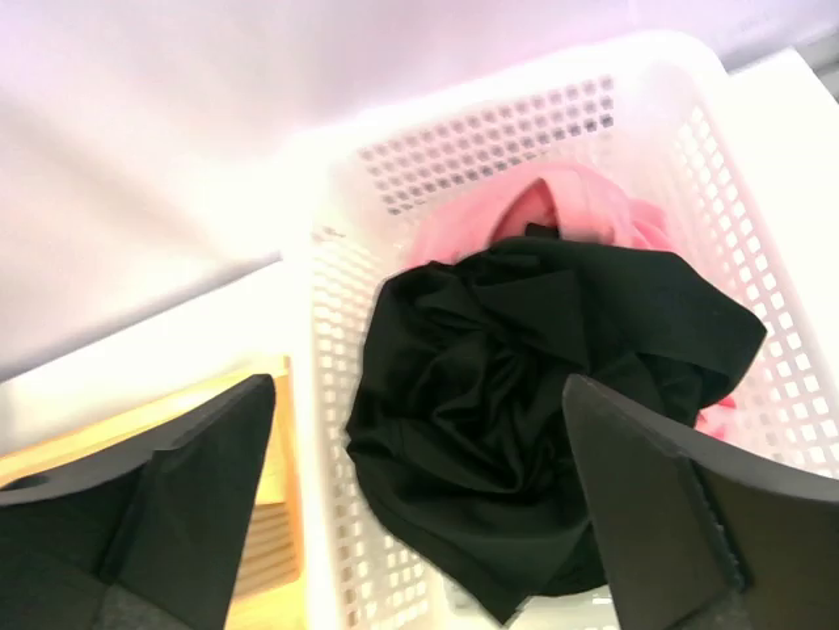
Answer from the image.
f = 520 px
Determine whether the gripper is lined up with the pink cloth at pixel 564,196 to a tolerance of 0.04 m. Answer yes or no. -> no
Find the left/right offset of the white basket at pixel 633,105 relative to the tips of the gripper. I need it in meters. -> 0.134 m to the right
Is the pink cloth at pixel 564,196 beyond where the jaws end up after a 0.19 m advance along their pointing direction? Answer yes or no. -> no
How far in front of the tool tip does the white basket at pixel 633,105 sit along the gripper's pointing direction, ignoring sideways offset in meters? -> 0.227 m
